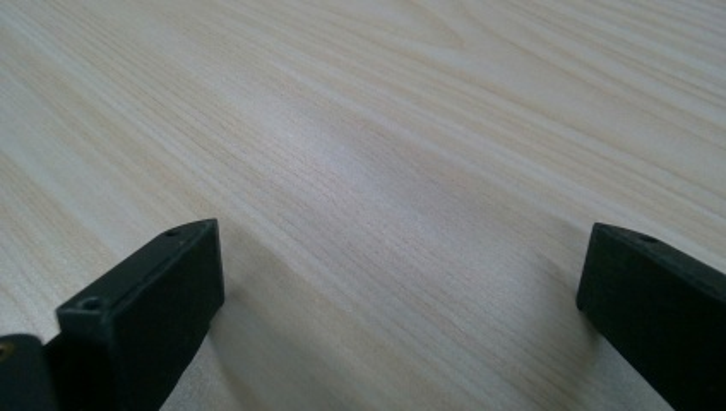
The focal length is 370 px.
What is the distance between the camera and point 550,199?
112 mm

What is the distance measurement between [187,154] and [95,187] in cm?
2.9

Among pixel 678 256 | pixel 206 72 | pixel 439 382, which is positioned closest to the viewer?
pixel 678 256

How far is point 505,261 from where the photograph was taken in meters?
0.103

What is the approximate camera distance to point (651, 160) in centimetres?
11.8

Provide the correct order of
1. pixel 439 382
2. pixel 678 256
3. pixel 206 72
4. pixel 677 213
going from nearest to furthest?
pixel 678 256
pixel 439 382
pixel 677 213
pixel 206 72

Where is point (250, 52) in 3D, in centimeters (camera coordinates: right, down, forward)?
(-4.2, -5.9, 14.0)

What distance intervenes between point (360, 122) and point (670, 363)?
0.324ft

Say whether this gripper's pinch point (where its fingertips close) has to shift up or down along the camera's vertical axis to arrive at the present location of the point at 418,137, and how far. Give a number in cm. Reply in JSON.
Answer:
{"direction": "up", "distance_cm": 3.1}

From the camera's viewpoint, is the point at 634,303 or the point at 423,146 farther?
the point at 423,146

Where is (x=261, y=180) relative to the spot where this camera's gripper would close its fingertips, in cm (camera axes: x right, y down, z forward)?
(-4.0, -1.6, 0.3)

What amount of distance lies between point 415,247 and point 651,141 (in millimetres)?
88

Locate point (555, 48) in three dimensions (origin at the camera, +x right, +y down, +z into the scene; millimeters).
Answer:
(74, -60, 141)

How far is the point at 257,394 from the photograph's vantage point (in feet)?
0.291

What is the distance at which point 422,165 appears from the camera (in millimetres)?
118

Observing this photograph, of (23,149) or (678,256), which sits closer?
(678,256)

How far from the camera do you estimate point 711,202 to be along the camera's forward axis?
0.111m

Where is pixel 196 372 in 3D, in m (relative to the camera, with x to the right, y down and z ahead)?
(-0.041, 0.041, 0.091)

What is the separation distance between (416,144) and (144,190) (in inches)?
3.40

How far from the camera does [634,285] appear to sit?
0.070m

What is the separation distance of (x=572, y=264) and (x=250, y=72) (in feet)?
0.404

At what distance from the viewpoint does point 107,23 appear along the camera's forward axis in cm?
14.8

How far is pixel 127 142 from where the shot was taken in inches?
4.80

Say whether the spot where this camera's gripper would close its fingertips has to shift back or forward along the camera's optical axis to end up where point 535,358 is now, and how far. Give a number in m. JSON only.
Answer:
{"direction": "back", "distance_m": 0.020}

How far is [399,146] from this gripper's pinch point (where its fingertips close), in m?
0.029
